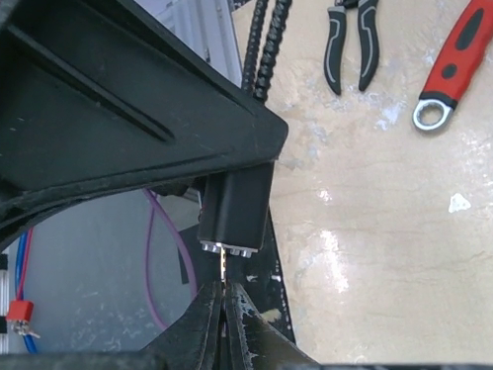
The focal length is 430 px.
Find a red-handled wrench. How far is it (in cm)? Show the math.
Location: (458, 57)
Edges: (445, 41), (481, 60)
Apparent size = √((481 − 445)² + (60 − 41)²) = 41 px
True size ≈ 3.6 cm
Distance from the camera = focal length × true size / apparent size = 430 × 3.6 / 41 = 37.8 cm
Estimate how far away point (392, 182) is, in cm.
40.7
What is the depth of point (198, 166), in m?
0.12
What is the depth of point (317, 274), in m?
0.43
